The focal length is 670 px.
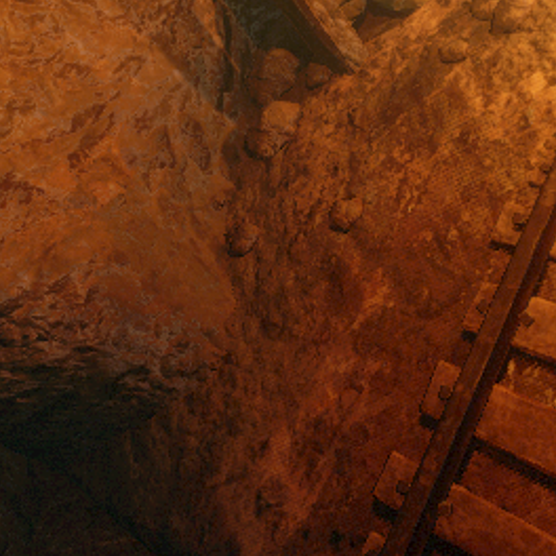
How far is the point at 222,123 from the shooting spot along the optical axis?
14.2 feet

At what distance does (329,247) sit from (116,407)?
138cm

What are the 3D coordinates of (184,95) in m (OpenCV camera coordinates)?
(-0.55, -1.12, 4.07)

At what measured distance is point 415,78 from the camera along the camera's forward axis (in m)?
3.79

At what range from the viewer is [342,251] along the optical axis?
3.65 metres

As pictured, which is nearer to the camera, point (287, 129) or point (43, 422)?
point (43, 422)

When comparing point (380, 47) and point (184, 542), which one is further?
point (380, 47)

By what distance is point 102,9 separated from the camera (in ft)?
11.7

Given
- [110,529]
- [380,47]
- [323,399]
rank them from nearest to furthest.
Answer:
[323,399] < [110,529] < [380,47]

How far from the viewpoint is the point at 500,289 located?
2.85 meters

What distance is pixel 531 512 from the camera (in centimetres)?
265

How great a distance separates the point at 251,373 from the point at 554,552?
5.53ft

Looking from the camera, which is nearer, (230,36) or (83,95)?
(83,95)

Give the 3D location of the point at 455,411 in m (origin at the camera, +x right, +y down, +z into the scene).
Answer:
(0.74, 0.53, 2.76)

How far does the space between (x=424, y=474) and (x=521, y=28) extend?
2.38 m

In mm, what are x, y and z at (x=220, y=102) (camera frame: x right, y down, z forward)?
(-356, -1148, 4314)

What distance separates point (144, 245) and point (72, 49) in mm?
1069

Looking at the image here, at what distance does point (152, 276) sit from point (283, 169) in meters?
1.05

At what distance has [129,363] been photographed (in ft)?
11.9

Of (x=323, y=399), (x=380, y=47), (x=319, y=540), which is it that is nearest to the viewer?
(x=319, y=540)

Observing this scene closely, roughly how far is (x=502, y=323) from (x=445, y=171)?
100 cm

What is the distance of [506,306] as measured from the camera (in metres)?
2.81

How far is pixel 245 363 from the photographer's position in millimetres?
3679
